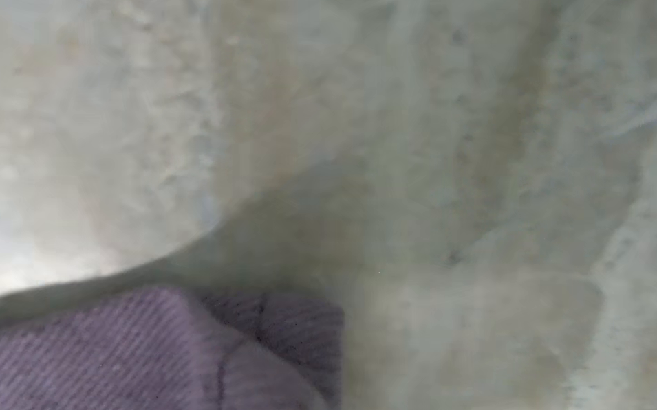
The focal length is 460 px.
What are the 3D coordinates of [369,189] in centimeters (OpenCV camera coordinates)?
(0.6, -0.2, 7.2)

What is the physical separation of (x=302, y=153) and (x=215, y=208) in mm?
15

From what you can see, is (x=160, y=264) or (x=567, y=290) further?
(x=567, y=290)

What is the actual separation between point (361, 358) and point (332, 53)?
0.050 metres

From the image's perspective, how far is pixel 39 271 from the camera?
0.211 feet

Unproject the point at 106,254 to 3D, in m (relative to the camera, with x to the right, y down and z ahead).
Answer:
(-0.034, 0.007, 0.066)

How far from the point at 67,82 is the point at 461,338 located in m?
0.076

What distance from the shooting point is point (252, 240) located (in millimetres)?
71

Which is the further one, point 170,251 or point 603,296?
point 603,296

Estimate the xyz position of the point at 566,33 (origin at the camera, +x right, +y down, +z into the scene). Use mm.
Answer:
(30, -21, 70)

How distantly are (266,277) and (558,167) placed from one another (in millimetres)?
47

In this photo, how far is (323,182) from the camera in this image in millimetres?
70

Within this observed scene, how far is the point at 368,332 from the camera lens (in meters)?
0.083

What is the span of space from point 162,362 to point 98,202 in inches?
1.01

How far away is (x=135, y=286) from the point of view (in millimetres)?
69

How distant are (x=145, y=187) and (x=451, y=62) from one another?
4.5cm

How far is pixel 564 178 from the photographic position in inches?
3.12

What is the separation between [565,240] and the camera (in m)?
0.084

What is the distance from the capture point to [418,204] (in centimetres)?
7.5

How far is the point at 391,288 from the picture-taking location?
8.0 cm
